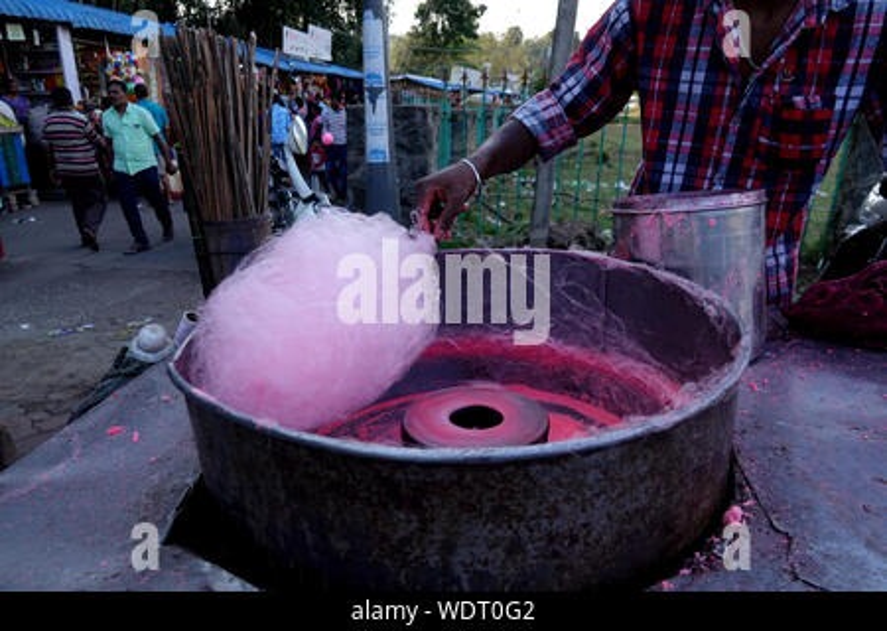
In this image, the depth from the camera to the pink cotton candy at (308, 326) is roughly 0.900 m.
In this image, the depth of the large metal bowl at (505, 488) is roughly 0.632 m.
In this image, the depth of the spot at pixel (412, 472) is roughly 0.626 m.
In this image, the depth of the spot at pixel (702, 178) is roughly 1.196 m.
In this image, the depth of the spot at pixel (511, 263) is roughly 1.144 m.
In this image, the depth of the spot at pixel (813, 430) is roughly 0.976 m.
